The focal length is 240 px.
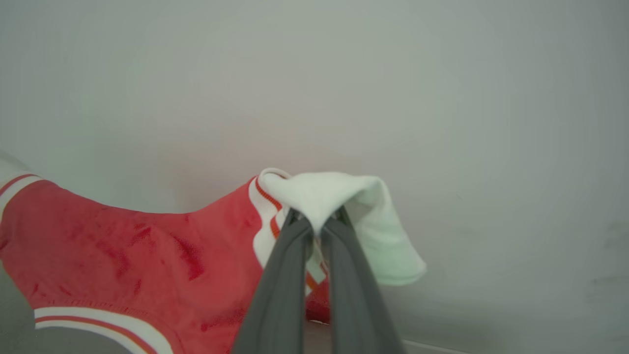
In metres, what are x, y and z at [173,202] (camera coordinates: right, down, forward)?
(-0.223, 0.047, 0.382)

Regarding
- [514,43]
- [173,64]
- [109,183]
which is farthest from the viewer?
[109,183]

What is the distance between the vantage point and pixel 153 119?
303mm

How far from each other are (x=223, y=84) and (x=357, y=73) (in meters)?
0.144

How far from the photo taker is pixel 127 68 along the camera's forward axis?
0.887ft

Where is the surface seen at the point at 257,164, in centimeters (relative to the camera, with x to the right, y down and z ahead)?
(-7.2, -1.1, 31.3)

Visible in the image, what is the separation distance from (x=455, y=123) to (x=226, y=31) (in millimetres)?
247

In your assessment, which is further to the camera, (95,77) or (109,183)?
(109,183)

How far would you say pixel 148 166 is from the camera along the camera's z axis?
351 mm

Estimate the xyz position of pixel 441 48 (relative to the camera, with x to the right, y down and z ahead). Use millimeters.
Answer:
(115, -111, 212)

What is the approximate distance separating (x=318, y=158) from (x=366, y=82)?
10.2cm

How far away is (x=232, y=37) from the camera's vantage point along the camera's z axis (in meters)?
0.234

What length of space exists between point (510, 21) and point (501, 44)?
1.8 centimetres

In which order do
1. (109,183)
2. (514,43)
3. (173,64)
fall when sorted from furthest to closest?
(109,183)
(173,64)
(514,43)

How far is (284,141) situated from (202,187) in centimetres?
15.7

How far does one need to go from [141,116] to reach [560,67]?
17.85 inches

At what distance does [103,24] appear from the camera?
24.7 cm

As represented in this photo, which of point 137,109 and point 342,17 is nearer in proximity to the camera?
point 342,17

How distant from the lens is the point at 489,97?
22.6cm

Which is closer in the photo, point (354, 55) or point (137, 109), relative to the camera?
point (354, 55)

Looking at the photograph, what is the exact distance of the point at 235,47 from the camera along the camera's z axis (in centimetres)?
23.9

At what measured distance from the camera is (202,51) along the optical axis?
0.247 meters

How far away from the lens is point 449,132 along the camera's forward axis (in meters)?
0.249
